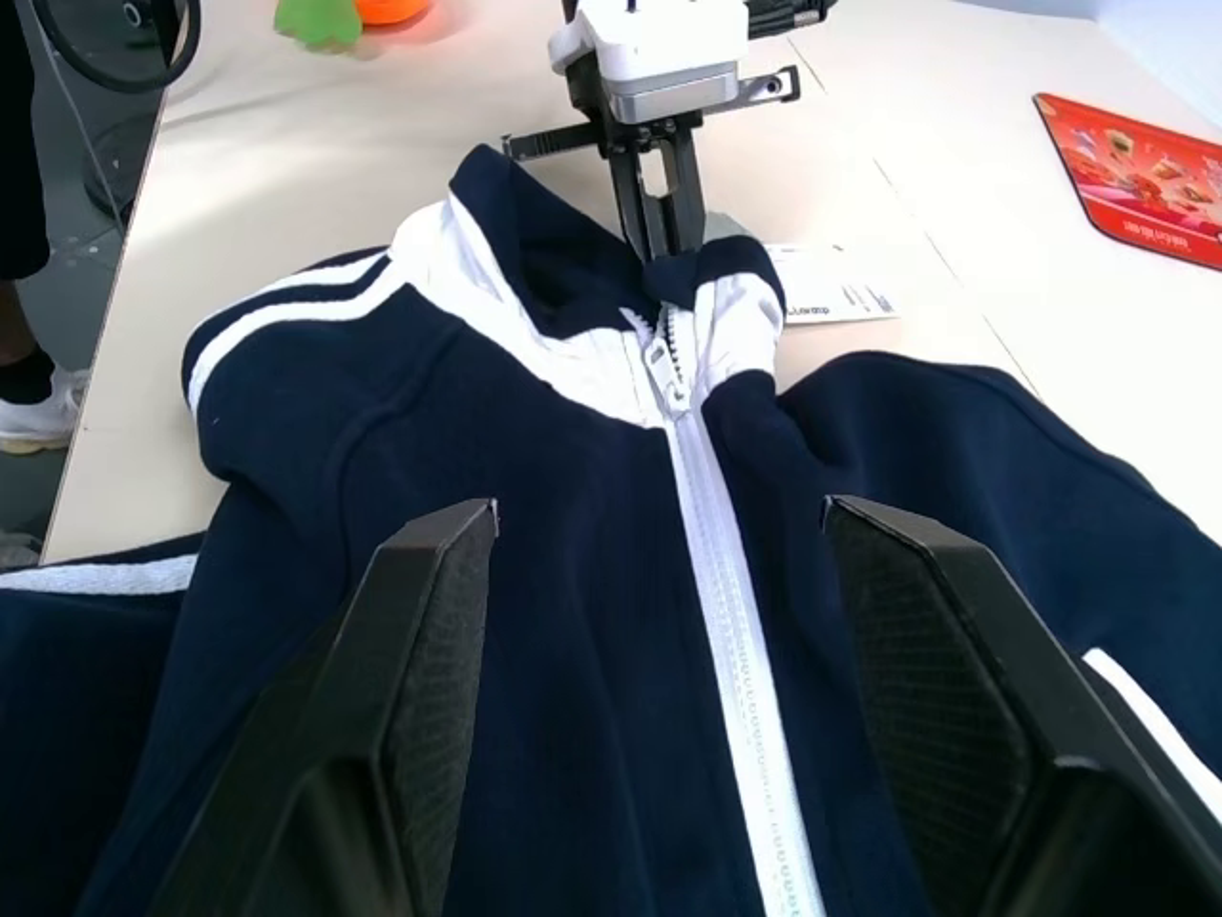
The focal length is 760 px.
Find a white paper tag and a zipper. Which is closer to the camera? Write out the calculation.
White paper tag: at (825, 287), depth ≈ 36.4 cm
Zipper: at (711, 524), depth ≈ 21.3 cm
Comparison: 21.3 < 36.4
Closer to the camera: zipper
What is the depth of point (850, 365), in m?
0.236
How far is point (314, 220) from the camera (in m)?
0.318
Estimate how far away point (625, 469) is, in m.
0.223
